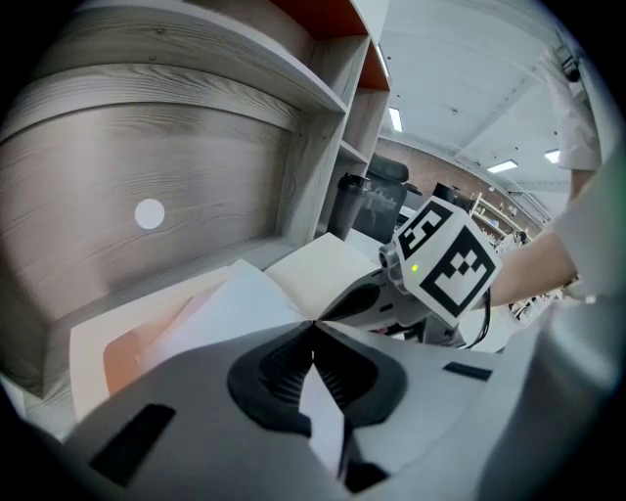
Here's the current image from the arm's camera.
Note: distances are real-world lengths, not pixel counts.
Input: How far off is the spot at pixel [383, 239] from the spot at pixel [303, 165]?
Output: 39.1 in
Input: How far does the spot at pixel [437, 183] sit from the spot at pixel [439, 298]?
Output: 193.8 in
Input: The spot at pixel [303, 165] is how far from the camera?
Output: 12.4 in
